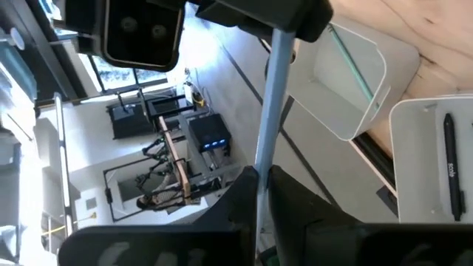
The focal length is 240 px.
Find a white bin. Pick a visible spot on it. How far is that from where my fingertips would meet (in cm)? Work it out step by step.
Where the fingertips would meet: pixel (261, 177), depth ≈ 11.0 cm
White bin: pixel (324, 88), depth ≈ 45.0 cm
Forward = object depth − fingertip depth = 45.0 − 11.0 = 34.0 cm
Right of the fingertips ≈ 15.0 cm
Down from the fingertips ≈ -10.8 cm
Total distance = √(forward² + right² + down²) = √(34.0² + 15.0² + (-10.8)²) = 38.7 cm
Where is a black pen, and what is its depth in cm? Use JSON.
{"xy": [457, 202], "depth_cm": 29.8}
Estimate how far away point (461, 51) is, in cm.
26.5
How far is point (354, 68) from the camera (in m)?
0.385
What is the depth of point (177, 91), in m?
4.353
